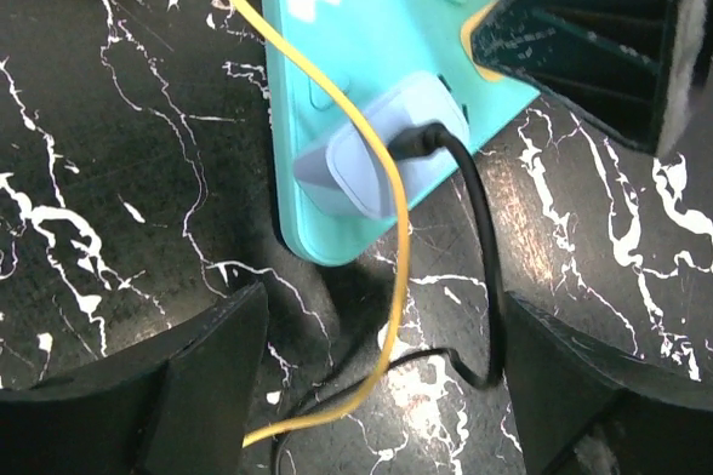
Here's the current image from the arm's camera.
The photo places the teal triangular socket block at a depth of 7 inches.
